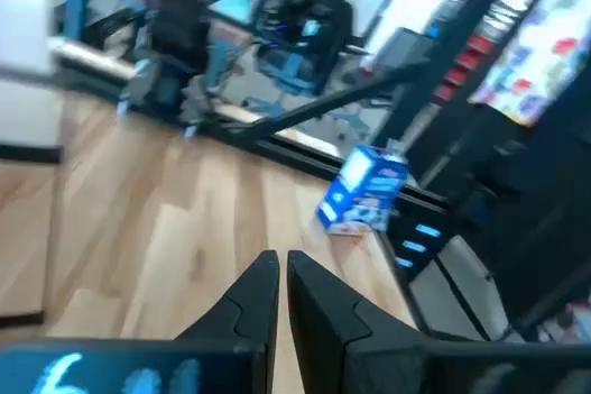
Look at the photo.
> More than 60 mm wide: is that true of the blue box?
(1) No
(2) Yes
(2) Yes
